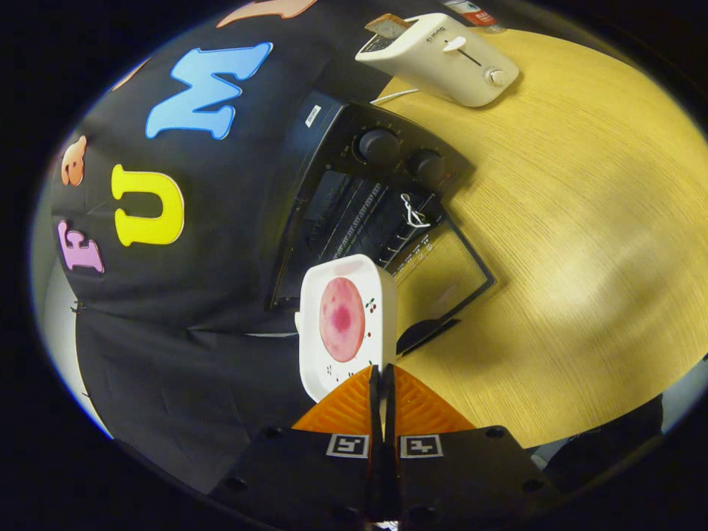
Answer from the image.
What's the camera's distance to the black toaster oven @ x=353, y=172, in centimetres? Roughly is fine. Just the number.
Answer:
21
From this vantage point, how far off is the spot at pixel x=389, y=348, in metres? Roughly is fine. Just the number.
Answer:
0.14
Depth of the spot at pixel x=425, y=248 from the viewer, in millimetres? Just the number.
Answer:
342
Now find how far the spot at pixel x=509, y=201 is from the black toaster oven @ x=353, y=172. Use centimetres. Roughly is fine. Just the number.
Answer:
18
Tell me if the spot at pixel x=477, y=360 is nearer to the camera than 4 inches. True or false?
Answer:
False
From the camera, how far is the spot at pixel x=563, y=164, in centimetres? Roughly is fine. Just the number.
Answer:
16
